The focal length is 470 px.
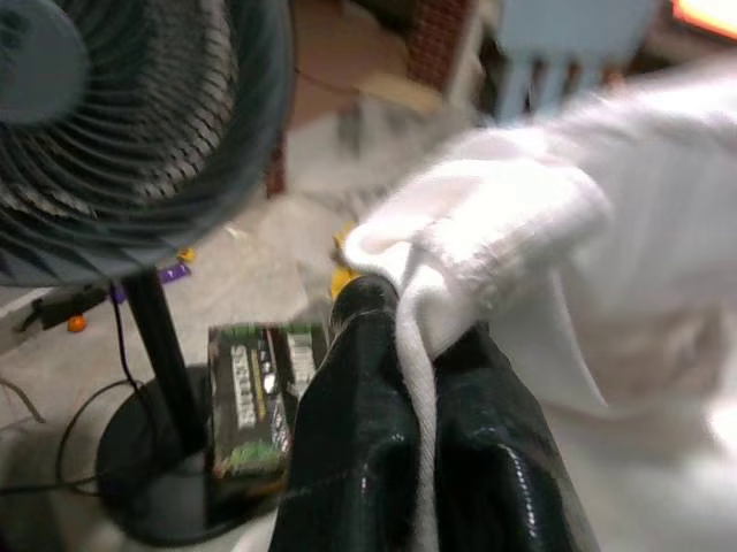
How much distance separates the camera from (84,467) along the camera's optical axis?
2.609 ft

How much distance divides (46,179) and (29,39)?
0.088m

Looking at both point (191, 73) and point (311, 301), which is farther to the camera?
point (311, 301)

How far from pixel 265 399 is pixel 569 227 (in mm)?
709

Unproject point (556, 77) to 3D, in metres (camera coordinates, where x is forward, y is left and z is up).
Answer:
(1.069, -0.425, 0.469)

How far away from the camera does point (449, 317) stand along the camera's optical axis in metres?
0.065

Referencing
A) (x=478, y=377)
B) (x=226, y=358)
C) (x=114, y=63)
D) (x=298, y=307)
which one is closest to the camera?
(x=478, y=377)

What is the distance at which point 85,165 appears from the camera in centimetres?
29.1

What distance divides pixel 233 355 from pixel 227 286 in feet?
1.014

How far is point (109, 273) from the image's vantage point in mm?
305

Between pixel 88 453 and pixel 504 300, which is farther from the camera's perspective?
pixel 88 453

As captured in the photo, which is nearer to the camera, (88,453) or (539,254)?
(539,254)

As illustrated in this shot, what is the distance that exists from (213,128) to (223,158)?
0.021 metres

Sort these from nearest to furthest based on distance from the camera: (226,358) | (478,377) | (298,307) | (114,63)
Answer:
(478,377) < (114,63) < (226,358) < (298,307)

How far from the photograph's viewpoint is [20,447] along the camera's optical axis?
2.610 feet

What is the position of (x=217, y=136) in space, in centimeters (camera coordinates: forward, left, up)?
(31.4, 10.8, 9.7)

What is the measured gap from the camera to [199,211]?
1.067 ft

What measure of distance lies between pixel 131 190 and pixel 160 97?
0.214 feet

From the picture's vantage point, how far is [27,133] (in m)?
0.262

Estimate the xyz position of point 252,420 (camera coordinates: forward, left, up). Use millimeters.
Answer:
(700, 185, -217)

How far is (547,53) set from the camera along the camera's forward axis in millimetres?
1038

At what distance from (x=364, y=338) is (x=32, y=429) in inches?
39.31

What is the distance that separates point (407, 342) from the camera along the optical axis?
2.45 inches
